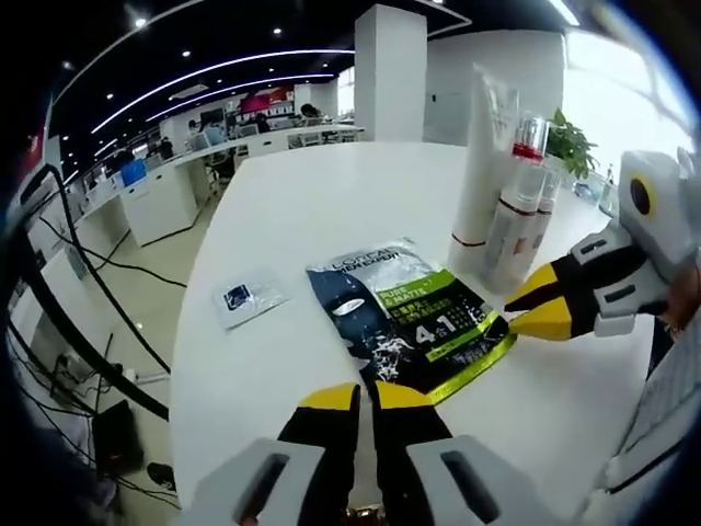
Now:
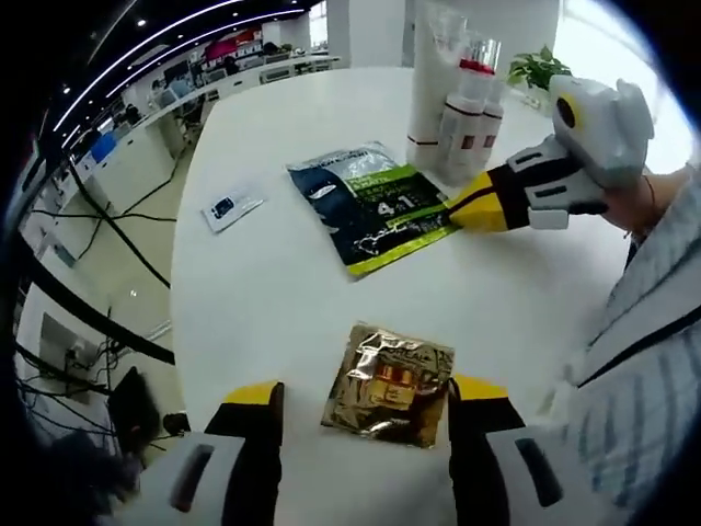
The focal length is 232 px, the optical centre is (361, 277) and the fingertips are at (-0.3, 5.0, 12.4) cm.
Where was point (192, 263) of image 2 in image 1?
[197, 356]
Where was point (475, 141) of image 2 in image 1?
[526, 244]
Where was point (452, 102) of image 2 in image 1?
[507, 198]
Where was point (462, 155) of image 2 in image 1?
[512, 260]
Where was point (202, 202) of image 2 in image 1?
[214, 283]
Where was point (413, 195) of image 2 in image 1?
[454, 314]
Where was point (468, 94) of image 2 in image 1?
[524, 190]
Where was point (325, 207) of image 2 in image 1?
[352, 330]
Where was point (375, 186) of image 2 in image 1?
[410, 302]
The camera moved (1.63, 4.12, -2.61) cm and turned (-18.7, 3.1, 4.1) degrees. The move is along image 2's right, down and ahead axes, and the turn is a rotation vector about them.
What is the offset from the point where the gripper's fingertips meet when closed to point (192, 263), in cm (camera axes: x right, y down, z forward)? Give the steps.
Same point in image 1: (197, 356)
Lens distortion: too large to triangulate
Depth by eye ~ 16.2 cm
Right of the camera ~ -14.7 cm
Down from the camera ~ -1.2 cm
From the fingertips = (right, down, depth) - fingertips = (-14.7, -1.2, 16.2) - (-0.3, 5.0, 12.4) = (-14.4, -6.2, 3.8) cm
Between the fingers? no
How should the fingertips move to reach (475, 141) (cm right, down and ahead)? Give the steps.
Same point in image 1: (526, 244)
Lens distortion: noticeable, but triangulation still works here
Without the rotation = (526, 244) rotated by (18.7, -3.1, -4.1) degrees = (519, 150)
Parallax in x = 519 - 475 = 44 px
Pixels from centre = 519 - 361 = 158 px
Depth = (focal length * move right - pixels from centre * move ahead) / parallax = (232 * 1.63 - 158 * (-2.61)) / 44 = (378.16 - (-412.38)) / 44 = 790.54 / 44 = 18.0 cm
Right of the camera ~ 11.3 cm
Down from the camera ~ -13.4 cm
From the fingertips = (right, down, depth) - fingertips = (11.3, -13.4, 18.0) - (-0.3, 5.0, 12.4) = (11.6, -18.4, 5.6) cm
Between the fingers? no
